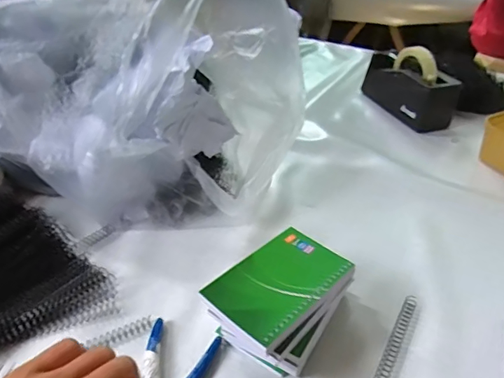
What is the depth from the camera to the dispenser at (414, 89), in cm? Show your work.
Edges: (373, 56), (453, 113)
Actual size across the view: about 19.3 cm
Size in the image = sqrt((453 - 373)^2 + (113 - 56)^2) = 98 px
Focal length: about 460 px
Distance = focal length * actual size / size in the image = 460 * 19.3 / 98 = 90.6 cm
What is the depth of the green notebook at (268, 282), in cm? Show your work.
Edges: (234, 325), (322, 245)
Actual size across the view: about 10.9 cm
Size in the image = sqrt((322 - 234)^2 + (325 - 245)^2) = 119 px
Distance = focal length * actual size / size in the image = 460 * 10.9 / 119 = 42.1 cm
